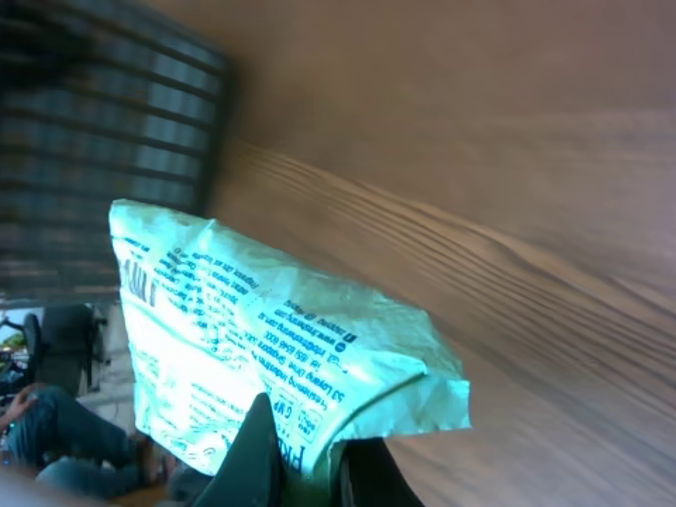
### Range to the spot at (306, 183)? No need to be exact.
46 centimetres

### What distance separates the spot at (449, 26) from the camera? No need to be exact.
35 centimetres

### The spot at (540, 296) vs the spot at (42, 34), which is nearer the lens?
the spot at (540, 296)

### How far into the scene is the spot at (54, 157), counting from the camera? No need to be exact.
46 centimetres

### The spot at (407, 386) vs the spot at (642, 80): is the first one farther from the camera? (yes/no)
no

